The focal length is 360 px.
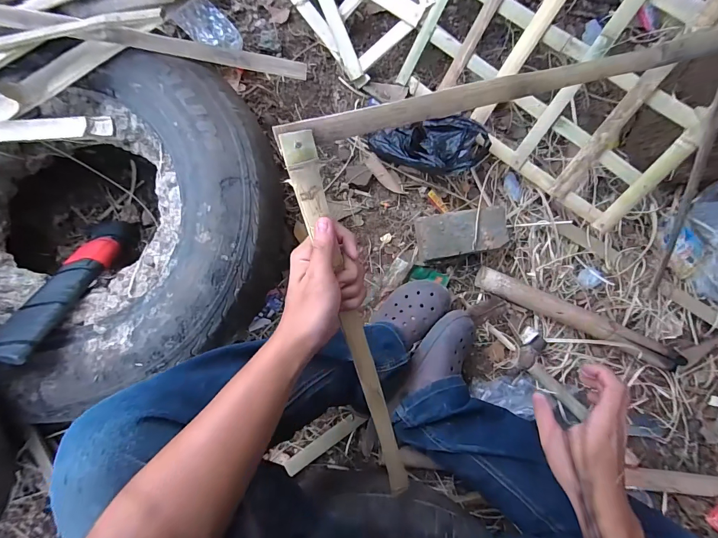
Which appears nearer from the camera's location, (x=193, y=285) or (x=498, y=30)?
(x=193, y=285)

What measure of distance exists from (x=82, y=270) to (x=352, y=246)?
0.465 m

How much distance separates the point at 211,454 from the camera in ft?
0.899

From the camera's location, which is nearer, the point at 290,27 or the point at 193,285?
the point at 193,285

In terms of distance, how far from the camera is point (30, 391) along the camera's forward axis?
1.524 ft

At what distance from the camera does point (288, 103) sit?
2.442ft

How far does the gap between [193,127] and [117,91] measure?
0.437 ft

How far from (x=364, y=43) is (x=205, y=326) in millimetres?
672

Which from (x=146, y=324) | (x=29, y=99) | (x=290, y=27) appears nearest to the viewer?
(x=146, y=324)

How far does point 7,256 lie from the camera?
0.581 m

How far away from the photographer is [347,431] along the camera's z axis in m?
0.668

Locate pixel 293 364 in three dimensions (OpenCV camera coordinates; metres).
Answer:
(-0.057, 0.085, 0.320)

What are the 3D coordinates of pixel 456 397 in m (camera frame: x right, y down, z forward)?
(0.158, 0.209, 0.565)

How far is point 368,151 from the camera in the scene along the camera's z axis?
0.722 metres

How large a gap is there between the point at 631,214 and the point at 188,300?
0.878 metres

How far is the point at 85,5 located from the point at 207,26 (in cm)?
26.9

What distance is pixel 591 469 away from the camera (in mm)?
327

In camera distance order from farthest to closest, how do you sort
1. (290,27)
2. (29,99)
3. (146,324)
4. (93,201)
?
(290,27)
(93,201)
(29,99)
(146,324)

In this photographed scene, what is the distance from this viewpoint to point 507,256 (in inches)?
28.93

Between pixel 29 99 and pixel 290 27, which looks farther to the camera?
pixel 290 27

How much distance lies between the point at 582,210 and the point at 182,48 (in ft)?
2.320

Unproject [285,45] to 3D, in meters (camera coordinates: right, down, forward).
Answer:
(-0.149, -0.461, 0.756)

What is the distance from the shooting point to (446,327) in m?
0.620
